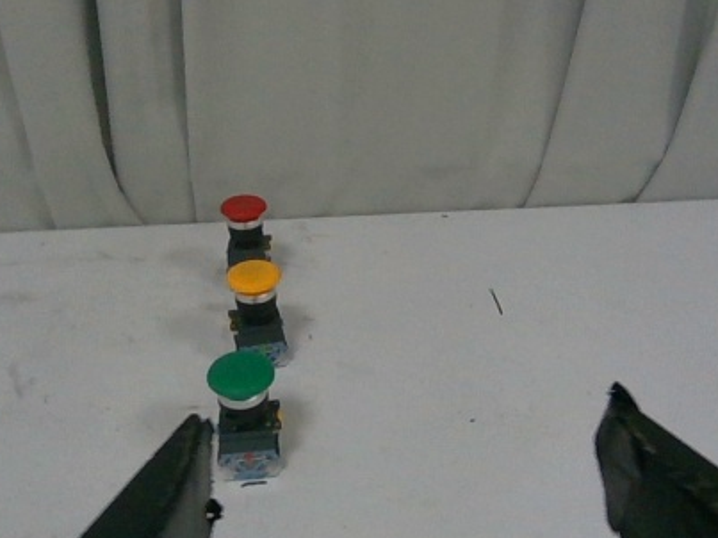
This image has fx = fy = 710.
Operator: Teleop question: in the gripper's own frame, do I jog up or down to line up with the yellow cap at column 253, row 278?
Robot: down
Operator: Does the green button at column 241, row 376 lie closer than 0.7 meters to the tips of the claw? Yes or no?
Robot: yes
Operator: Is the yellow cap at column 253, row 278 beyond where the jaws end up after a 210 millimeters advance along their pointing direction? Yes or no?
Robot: yes
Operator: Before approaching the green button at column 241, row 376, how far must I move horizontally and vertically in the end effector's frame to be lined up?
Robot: 0.051 meters to the left; 0.184 meters down
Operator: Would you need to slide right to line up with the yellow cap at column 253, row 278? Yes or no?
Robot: no
